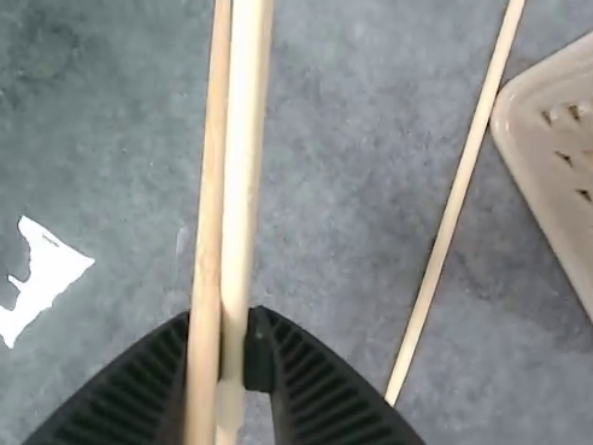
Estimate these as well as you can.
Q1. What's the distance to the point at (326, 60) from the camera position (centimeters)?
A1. Roughly 21.8 cm from the viewpoint.

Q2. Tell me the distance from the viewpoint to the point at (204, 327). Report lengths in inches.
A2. Estimated at 4.4 in.

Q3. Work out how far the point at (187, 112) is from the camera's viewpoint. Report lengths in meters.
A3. Around 0.214 m.

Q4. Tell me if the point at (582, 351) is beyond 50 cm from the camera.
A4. No.

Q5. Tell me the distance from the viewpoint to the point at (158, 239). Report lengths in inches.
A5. Around 8.5 in.

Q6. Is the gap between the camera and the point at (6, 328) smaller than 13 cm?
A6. No.

